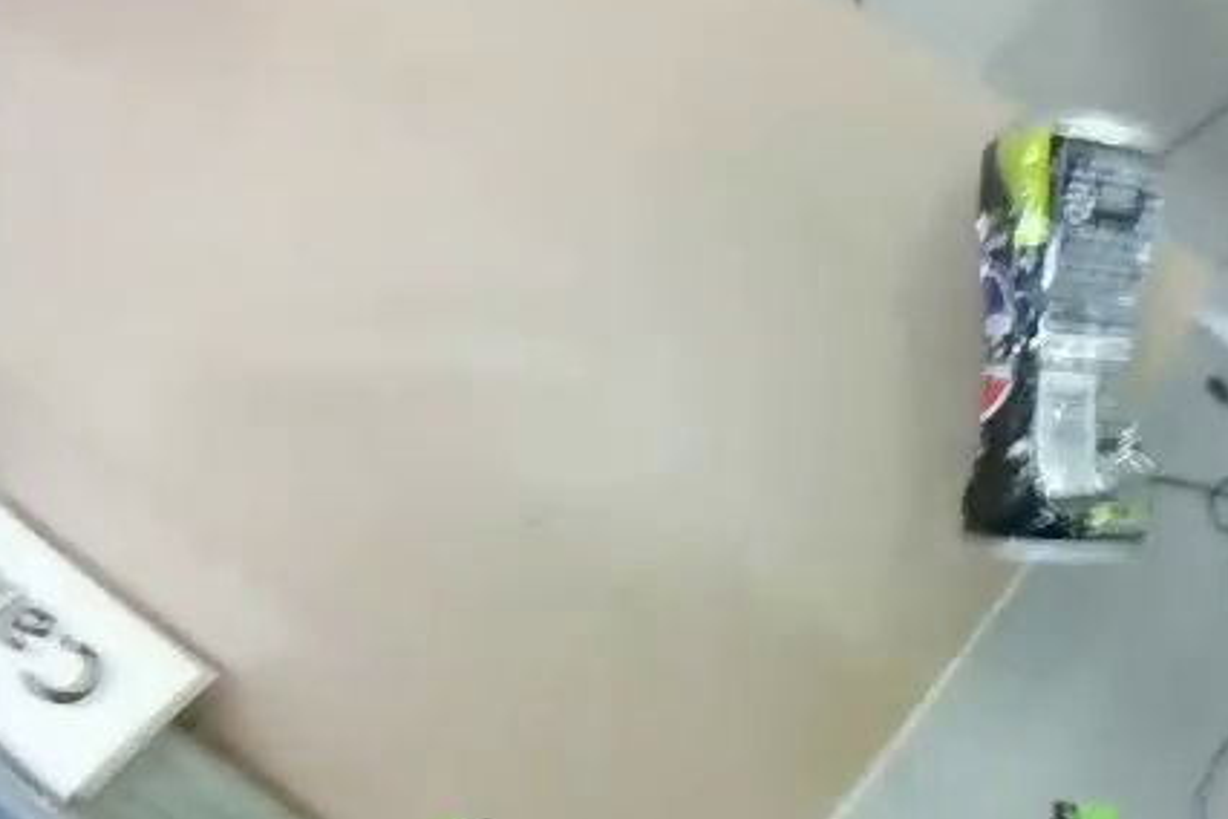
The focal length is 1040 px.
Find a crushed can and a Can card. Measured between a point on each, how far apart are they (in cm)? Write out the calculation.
Crushed can: pixel (1065, 344), depth ≈ 25.0 cm
Can card: pixel (30, 650), depth ≈ 26.6 cm
Gap in the image plane ≈ 31.4 cm
Depth gap = 26.6 − 25.0 = 1.6 cm
Straight-line distance = √(gap in the image plane² + depth gap²) = √(31.4² + 1.6²) = 31.4 cm
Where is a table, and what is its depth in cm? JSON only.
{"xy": [407, 260], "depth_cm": 29.1}
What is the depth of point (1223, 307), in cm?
108.7
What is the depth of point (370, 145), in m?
0.285
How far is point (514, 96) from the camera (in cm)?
28.3
